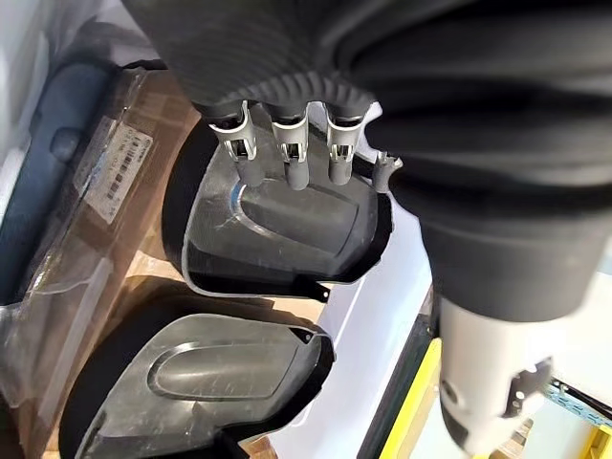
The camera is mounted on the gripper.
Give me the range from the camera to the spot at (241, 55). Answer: Depth: 70 mm.
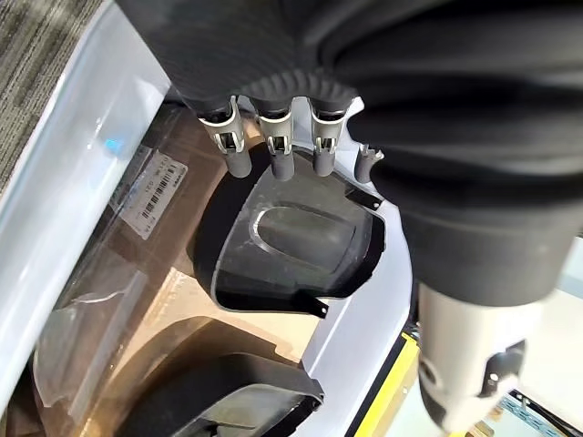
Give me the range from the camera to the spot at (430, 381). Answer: Depth: 79 mm.
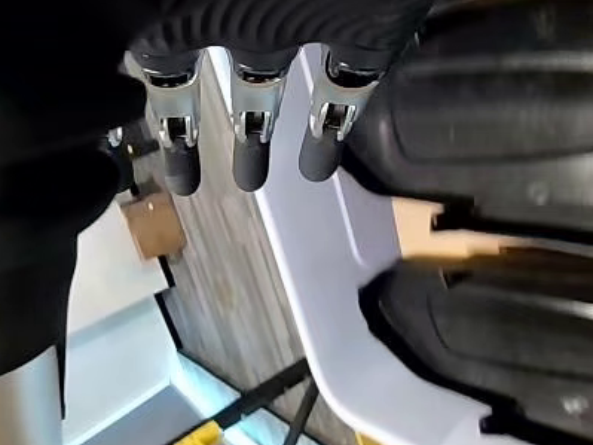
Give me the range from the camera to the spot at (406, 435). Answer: Depth: 460 mm.
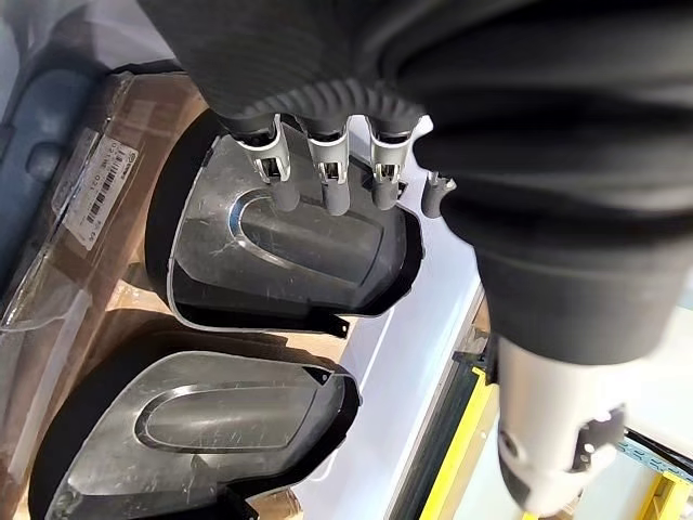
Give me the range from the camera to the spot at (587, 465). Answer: Depth: 70 mm.
